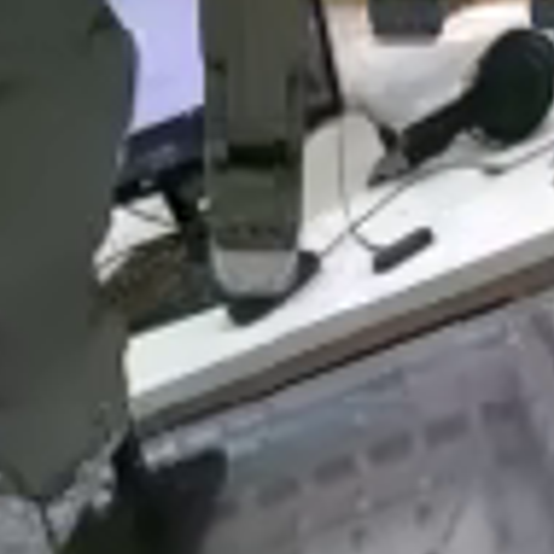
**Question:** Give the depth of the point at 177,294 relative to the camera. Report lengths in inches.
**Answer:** 35.2 inches

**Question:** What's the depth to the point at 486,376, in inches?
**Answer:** 13.9 inches

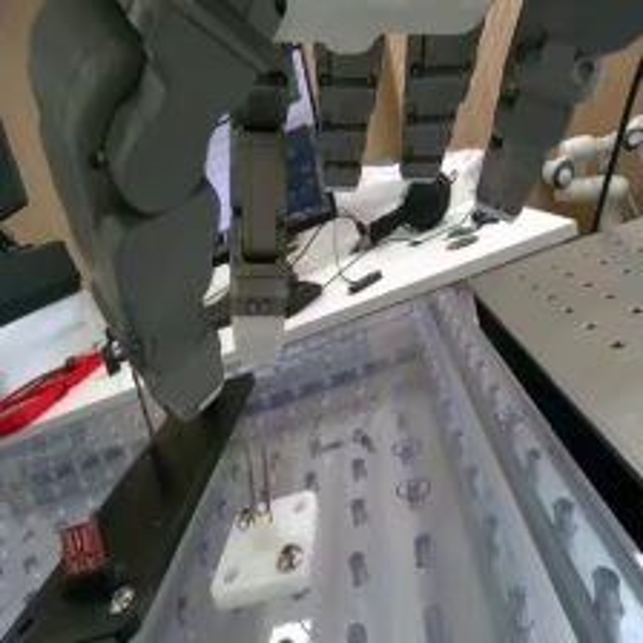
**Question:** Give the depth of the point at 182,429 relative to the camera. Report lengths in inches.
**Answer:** 11.4 inches

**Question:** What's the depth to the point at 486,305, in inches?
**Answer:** 12.1 inches

